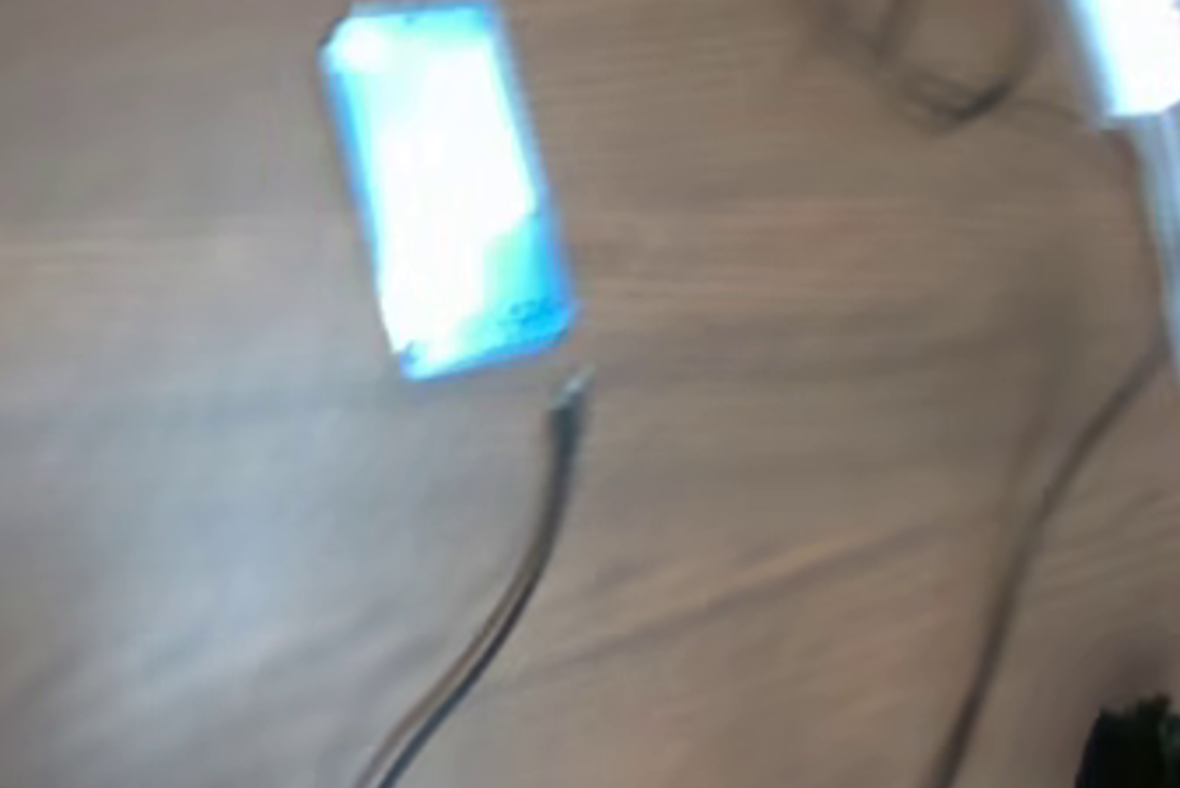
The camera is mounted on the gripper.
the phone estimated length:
6.5 inches
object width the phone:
3.2 inches
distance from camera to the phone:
19.7 inches
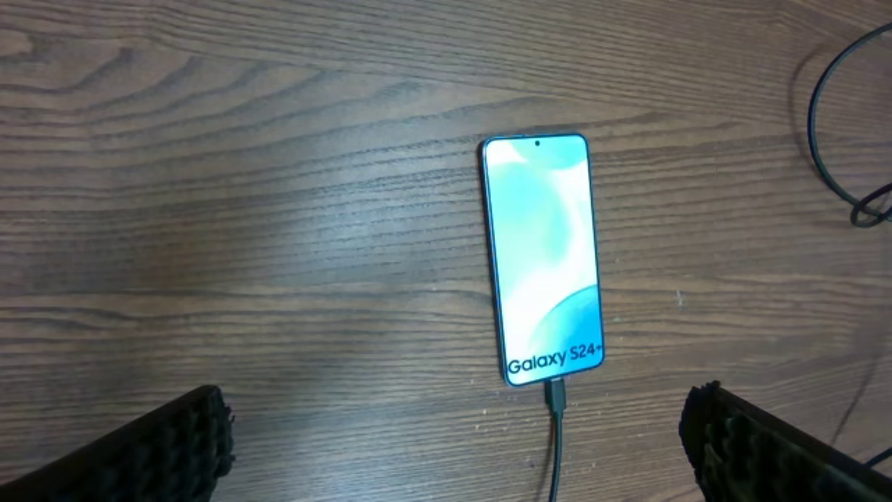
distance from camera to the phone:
11.1 inches
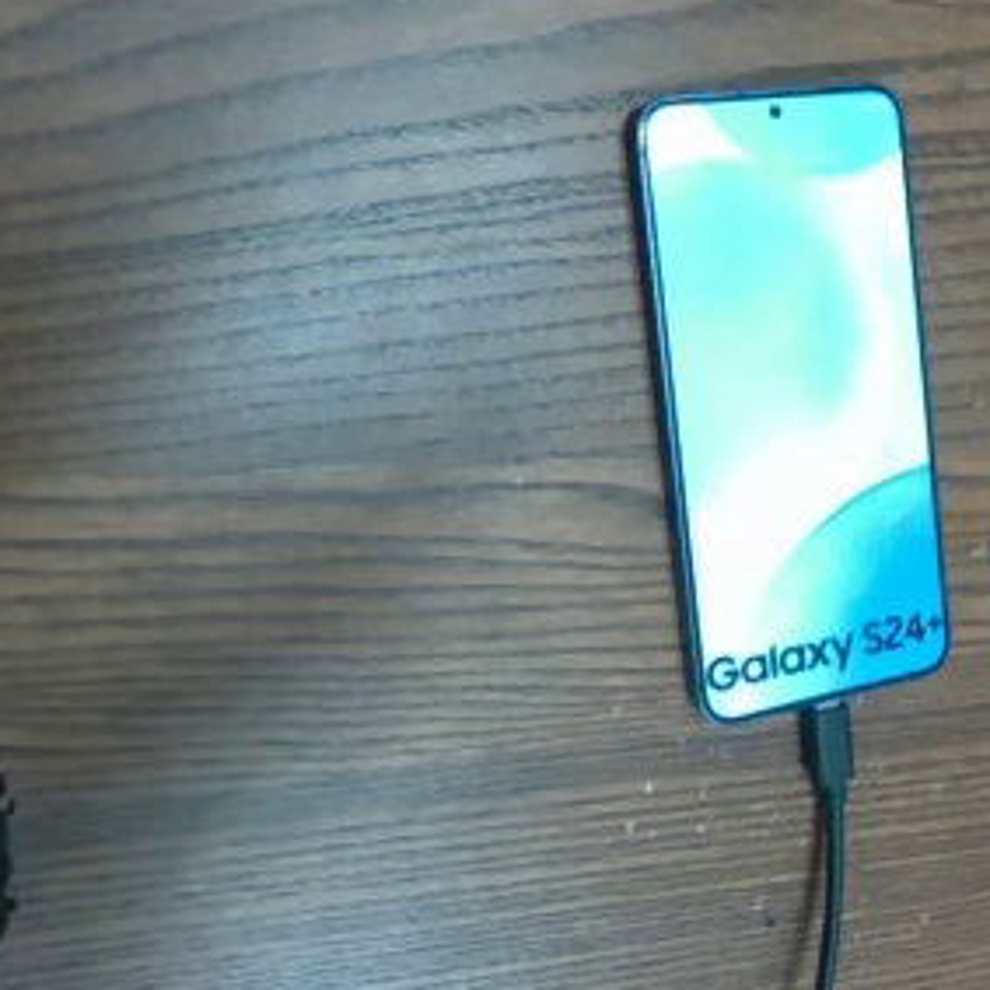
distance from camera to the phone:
11.1 inches
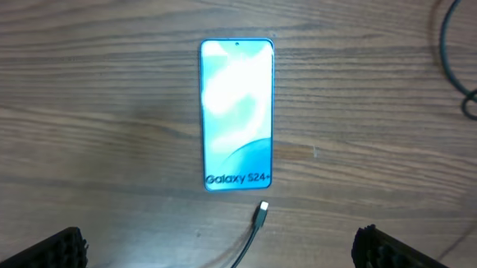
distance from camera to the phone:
10.5 inches
